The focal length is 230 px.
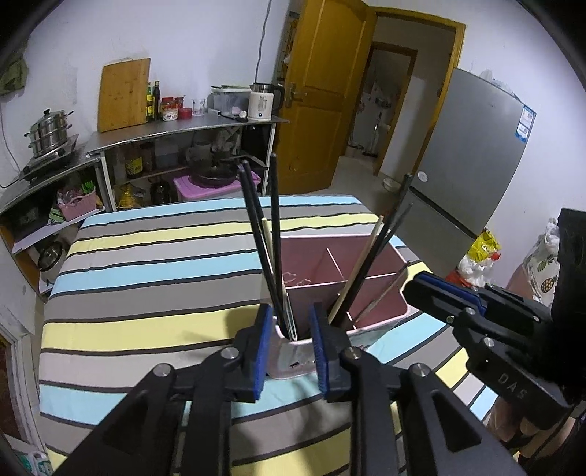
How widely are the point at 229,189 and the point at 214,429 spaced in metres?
1.36

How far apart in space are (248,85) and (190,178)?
0.81 meters

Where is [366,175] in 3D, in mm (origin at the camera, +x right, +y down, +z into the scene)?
(1028, -1026, 2778)

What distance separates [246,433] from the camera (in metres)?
0.18

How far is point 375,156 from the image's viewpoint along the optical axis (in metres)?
3.44

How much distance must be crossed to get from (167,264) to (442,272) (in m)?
1.30

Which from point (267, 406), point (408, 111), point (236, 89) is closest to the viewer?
point (267, 406)

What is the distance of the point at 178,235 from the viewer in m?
0.38

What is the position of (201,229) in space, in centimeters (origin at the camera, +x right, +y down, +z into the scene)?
(-17.1, -4.4, 41.1)

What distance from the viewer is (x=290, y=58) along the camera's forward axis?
3.420ft

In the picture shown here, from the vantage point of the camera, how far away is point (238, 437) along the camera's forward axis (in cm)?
17.6

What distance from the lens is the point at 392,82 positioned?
2538 millimetres

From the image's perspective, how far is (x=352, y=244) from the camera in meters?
0.25

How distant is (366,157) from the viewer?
3433mm

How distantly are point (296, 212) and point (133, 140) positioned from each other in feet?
2.82

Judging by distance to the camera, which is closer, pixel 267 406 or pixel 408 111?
pixel 267 406

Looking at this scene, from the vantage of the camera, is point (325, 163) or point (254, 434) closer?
point (254, 434)

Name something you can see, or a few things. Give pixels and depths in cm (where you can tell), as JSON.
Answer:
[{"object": "striped tablecloth", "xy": [147, 278], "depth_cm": 29.3}, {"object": "pink plastic divided utensil holder", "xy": [370, 322]}]
